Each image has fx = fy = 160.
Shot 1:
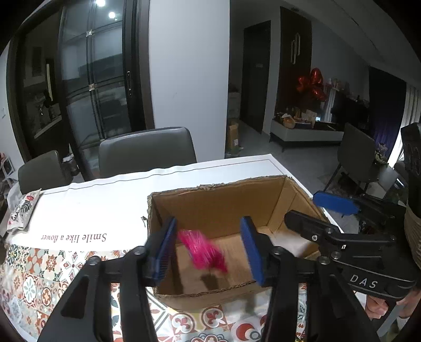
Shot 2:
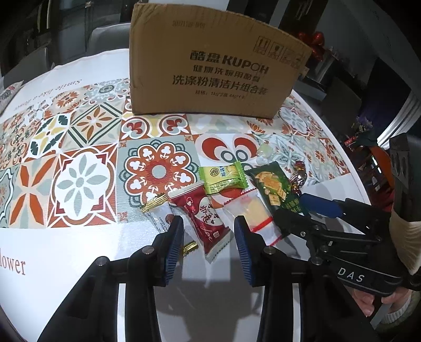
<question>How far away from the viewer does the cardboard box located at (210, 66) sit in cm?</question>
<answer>16cm</answer>
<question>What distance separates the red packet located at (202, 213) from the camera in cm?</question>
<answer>13cm</answer>
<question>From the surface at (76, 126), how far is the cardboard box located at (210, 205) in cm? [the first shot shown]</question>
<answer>150cm</answer>
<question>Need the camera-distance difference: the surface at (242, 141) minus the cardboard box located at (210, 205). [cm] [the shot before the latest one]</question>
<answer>218cm</answer>
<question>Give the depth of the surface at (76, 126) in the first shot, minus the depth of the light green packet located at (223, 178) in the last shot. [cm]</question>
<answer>87cm</answer>
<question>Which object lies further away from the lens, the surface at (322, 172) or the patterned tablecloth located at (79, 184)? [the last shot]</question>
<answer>The surface at (322, 172)</answer>
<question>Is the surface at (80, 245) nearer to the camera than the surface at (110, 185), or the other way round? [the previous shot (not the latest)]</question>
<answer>The surface at (80, 245)</answer>
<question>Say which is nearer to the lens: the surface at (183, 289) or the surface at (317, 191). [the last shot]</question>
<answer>The surface at (183, 289)</answer>
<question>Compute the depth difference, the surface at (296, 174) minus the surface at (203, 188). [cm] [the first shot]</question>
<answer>153cm</answer>
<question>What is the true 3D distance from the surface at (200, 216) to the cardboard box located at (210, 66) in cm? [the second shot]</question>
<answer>16cm</answer>
